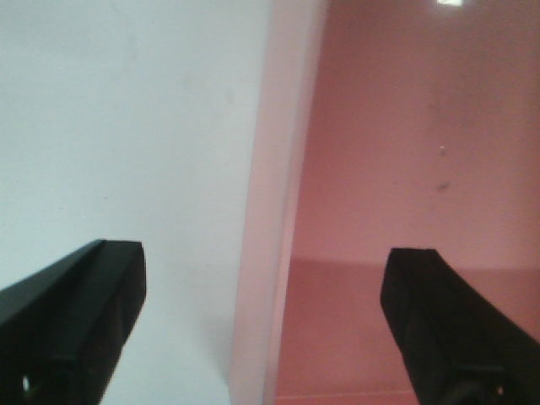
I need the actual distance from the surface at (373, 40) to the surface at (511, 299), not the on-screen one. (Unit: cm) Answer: Roughly 20.4 centimetres
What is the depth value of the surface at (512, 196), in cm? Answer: Roughly 28.1 centimetres
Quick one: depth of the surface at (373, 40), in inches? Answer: Roughly 9.3 inches
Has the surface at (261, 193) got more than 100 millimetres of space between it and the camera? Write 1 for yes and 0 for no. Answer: 1
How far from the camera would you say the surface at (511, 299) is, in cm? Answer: Roughly 29.2 centimetres
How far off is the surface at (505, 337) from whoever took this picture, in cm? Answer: Roughly 7.9 centimetres
